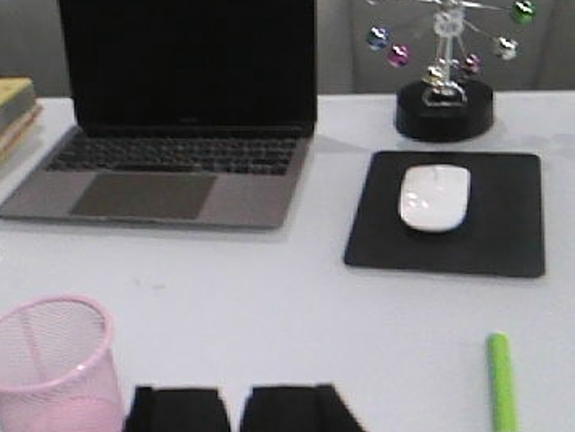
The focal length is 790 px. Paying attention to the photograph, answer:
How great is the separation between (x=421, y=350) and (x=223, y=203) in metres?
0.26

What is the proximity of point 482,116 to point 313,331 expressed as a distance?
351 mm

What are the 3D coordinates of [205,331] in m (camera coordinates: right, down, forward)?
(-0.066, 0.092, 0.630)

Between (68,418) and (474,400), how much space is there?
0.890 ft

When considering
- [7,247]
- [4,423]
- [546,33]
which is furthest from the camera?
[546,33]

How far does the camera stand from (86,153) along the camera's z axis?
2.901 feet

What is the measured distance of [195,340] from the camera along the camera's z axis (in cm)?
62.1

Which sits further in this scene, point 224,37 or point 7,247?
point 224,37

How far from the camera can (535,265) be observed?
26.26 inches

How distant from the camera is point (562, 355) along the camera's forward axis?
58.3cm

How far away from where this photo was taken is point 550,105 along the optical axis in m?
0.90

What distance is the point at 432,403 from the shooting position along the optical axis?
21.71 inches

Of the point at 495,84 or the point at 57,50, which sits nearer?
the point at 495,84

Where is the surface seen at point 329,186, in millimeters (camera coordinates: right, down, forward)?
(42, -30, 801)

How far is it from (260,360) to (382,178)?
27.5cm

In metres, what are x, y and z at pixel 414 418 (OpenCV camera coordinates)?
(0.085, 0.136, 0.541)

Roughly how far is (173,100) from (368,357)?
1.467 feet

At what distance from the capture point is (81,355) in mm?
534

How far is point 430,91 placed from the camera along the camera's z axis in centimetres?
85.9

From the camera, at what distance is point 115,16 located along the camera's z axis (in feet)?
2.92

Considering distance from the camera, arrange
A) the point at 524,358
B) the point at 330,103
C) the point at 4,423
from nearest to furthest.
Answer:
the point at 4,423 < the point at 524,358 < the point at 330,103

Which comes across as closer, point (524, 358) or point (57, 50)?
point (524, 358)

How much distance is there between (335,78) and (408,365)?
1.898 ft
